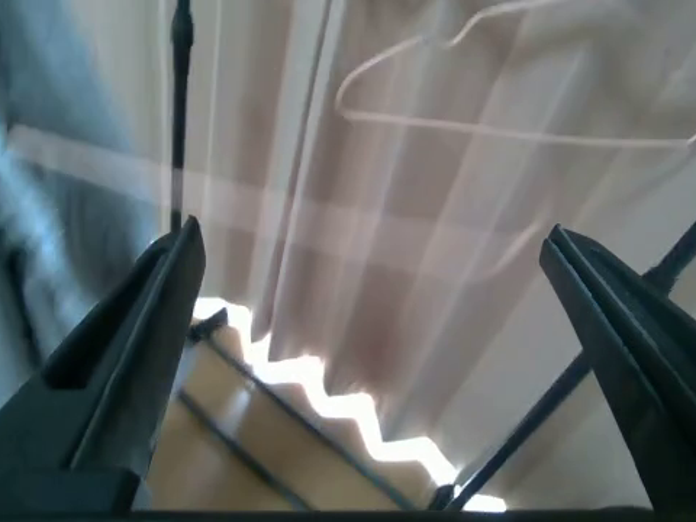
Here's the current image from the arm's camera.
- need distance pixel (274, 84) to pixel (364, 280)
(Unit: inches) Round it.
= 16
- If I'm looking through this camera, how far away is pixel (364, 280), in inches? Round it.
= 38
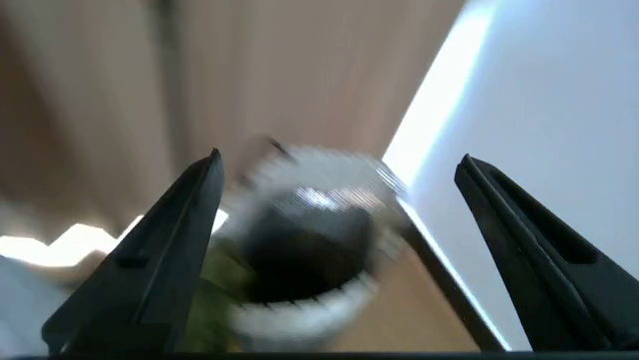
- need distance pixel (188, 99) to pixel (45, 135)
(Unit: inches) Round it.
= 12
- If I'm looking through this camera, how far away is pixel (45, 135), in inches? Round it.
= 28
